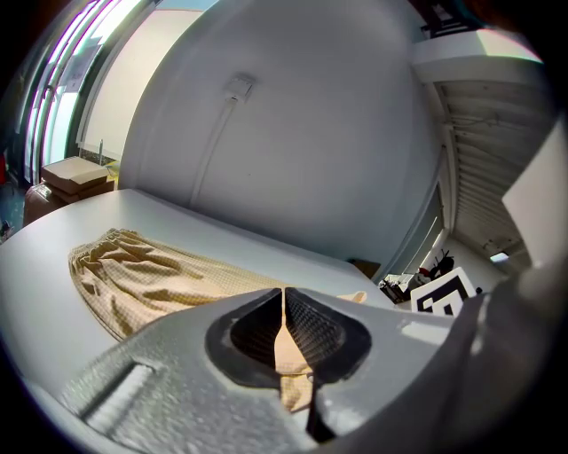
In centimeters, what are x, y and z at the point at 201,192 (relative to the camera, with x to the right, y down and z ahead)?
(-32.9, -12.6, 48.7)

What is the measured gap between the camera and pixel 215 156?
454 mm

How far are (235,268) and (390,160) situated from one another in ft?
3.460

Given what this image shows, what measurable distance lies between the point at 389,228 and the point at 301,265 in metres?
1.012

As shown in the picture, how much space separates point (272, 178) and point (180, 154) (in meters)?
0.387

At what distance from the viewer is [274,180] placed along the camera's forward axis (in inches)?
22.04

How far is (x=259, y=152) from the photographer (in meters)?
0.498

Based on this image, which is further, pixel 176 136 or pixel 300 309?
pixel 176 136

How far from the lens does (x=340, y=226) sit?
77.3 centimetres

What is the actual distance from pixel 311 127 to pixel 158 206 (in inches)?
26.77

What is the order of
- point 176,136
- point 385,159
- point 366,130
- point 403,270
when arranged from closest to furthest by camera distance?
point 176,136 → point 366,130 → point 385,159 → point 403,270

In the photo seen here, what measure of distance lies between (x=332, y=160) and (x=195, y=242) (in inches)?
25.76

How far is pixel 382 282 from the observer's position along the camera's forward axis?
147.2 centimetres

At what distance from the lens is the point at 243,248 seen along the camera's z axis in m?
0.403

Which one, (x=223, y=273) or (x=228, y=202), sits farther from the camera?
(x=228, y=202)

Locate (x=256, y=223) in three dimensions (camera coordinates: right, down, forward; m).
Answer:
(-0.121, 0.000, 0.606)

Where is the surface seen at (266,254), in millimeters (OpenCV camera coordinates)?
(-52, 100, 435)

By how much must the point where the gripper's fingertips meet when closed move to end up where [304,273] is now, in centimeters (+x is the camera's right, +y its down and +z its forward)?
(6.7, 11.3, 31.7)

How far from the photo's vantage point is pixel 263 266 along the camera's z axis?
36.9 cm

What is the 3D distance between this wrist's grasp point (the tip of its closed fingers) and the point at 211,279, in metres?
0.198

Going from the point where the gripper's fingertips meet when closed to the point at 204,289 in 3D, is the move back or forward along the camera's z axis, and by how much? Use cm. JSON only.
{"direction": "forward", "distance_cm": 9.5}

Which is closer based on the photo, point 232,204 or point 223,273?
point 223,273

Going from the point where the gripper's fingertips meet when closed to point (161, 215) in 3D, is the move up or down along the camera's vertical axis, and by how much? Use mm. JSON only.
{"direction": "up", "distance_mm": 82}

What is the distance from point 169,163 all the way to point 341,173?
2.539ft

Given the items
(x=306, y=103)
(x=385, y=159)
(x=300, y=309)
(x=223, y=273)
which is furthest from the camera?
(x=385, y=159)

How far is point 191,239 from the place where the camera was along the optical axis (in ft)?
1.057

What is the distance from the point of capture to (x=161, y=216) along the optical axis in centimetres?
33.2
